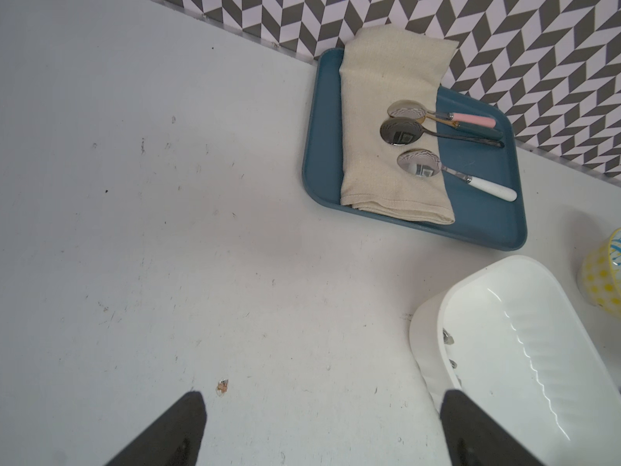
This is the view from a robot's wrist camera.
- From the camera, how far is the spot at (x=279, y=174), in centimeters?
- 30.6 cm
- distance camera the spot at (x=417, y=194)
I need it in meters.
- 0.318 m
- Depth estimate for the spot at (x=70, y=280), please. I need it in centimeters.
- 21.8 cm
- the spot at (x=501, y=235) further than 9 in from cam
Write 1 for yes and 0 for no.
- 1
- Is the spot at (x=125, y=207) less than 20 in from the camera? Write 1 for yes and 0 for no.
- 1
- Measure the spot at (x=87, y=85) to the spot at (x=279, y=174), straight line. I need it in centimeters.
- 22.6 cm
